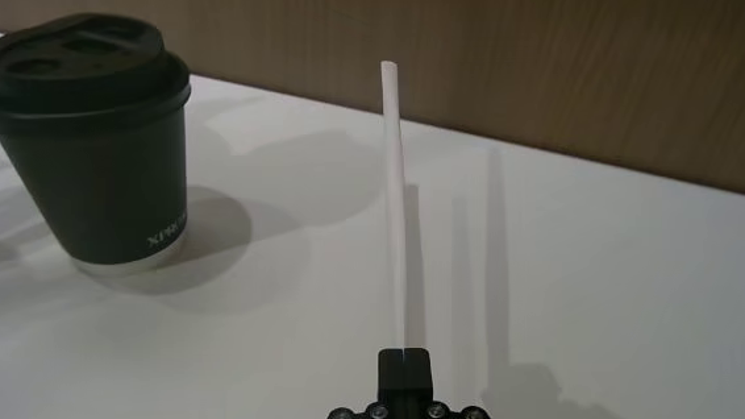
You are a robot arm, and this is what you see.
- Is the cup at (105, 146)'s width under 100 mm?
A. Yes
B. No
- A. Yes
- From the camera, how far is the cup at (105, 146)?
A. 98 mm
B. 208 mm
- B. 208 mm
